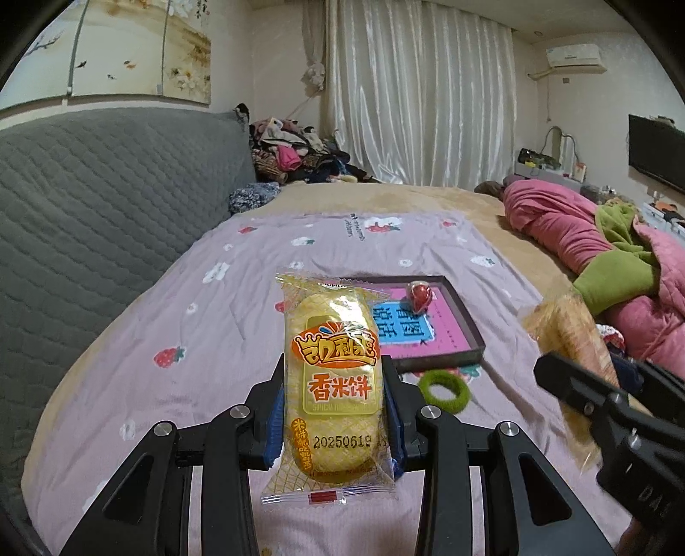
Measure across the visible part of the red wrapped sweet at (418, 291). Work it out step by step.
Real span ≈ 6.1 cm
Opposite edges: (414, 281), (426, 310)
Span in pixels = √((426 − 414)² + (310 − 281)²) = 31 px
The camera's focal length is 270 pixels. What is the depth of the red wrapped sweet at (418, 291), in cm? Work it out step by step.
Depth = focal length × real span / span in pixels = 270 × 6.1 / 31 = 53.1 cm
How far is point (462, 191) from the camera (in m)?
1.52
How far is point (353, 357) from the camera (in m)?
0.10
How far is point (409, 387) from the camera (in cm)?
9.5
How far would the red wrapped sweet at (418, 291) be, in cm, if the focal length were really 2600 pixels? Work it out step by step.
Depth = focal length × real span / span in pixels = 2600 × 6.1 / 31 = 511.6 cm
